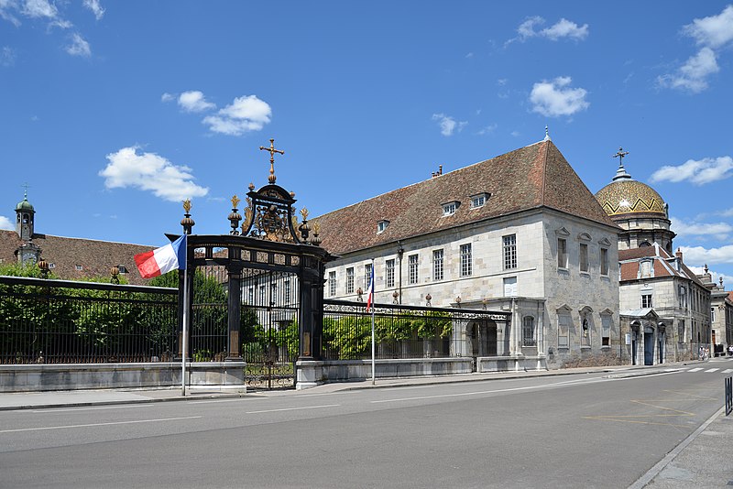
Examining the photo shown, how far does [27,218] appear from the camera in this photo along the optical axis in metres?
70.4

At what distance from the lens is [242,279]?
21469mm

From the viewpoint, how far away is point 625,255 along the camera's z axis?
7381 cm

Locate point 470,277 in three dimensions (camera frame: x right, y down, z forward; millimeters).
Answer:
(6873, 2210, 43094)

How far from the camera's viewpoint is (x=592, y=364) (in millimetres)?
41625

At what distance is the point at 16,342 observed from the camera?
18047mm

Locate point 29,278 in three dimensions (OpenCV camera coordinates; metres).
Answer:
(-9.50, 0.97, 18.39)

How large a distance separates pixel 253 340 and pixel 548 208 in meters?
21.9

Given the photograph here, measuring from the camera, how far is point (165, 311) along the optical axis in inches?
838

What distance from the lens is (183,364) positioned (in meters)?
18.5

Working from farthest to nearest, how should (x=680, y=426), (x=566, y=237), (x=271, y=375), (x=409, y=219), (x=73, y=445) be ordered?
(x=409, y=219) → (x=566, y=237) → (x=271, y=375) → (x=680, y=426) → (x=73, y=445)

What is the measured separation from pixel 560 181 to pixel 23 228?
185 ft

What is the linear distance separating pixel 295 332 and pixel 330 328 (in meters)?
2.50

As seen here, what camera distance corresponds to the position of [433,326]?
30.9 m

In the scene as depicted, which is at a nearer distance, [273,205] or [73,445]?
[73,445]

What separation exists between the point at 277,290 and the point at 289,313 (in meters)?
3.79

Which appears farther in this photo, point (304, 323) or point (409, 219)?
point (409, 219)

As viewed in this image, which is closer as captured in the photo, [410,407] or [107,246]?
[410,407]

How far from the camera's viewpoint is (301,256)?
22.8 metres

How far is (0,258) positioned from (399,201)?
39.0m

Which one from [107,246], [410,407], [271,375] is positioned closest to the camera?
[410,407]

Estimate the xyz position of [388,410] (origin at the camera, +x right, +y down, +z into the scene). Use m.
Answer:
(0.48, 3.68, 14.41)

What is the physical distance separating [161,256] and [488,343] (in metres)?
20.0
